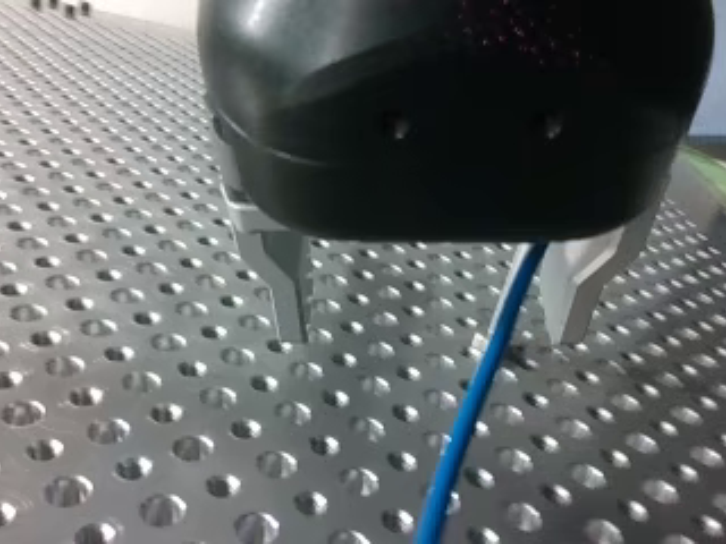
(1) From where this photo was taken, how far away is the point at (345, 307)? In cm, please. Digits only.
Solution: 23.7
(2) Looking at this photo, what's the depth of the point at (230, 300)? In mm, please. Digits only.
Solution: 228
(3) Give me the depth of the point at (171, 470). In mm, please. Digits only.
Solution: 155
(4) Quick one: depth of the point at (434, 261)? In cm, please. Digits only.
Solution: 28.7
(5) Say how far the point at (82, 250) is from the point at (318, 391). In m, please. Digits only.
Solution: 0.103
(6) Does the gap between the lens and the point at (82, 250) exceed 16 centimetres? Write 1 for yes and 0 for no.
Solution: 1
